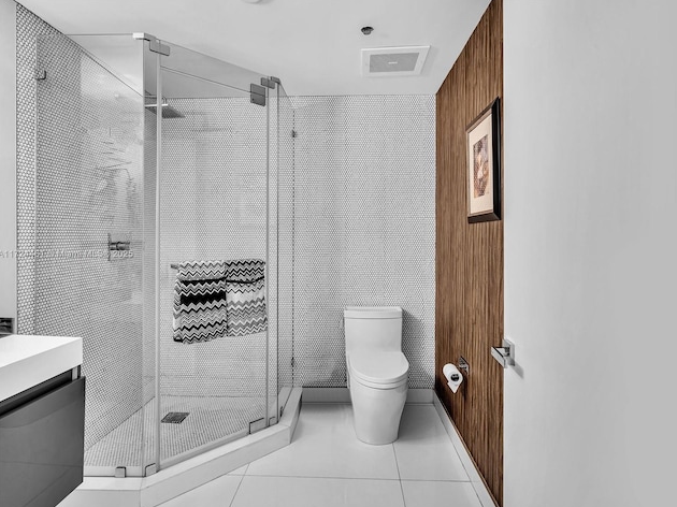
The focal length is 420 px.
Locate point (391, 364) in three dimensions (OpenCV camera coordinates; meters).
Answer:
(0.34, 0.72, 2.68)

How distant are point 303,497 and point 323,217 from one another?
1870 millimetres

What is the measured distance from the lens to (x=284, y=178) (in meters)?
3.04

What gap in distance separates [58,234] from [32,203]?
0.18m

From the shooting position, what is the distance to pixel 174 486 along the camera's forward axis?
2.02 metres

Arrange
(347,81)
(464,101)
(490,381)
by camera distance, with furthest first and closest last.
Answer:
(347,81) → (464,101) → (490,381)

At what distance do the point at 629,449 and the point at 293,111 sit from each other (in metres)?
2.91

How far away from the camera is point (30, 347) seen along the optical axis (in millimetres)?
1384

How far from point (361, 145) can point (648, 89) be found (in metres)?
2.46

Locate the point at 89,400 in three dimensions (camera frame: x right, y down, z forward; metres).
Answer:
(-1.14, 0.67, 1.92)

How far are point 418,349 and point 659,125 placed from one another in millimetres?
2619

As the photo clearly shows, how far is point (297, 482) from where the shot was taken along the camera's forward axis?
2.17 meters

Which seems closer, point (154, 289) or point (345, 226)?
point (154, 289)

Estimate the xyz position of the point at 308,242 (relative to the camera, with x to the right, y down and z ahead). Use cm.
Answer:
(-23, -9, 320)

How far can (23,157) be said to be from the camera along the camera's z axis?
1928 millimetres

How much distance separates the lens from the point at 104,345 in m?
2.00

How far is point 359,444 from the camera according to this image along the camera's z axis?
2.58m

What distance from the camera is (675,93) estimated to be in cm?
75

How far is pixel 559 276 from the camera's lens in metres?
1.20

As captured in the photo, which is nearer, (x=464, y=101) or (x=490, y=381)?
(x=490, y=381)

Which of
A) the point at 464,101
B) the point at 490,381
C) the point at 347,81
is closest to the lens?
the point at 490,381

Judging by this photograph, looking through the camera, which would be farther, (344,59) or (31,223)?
(344,59)

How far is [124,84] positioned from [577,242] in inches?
79.6
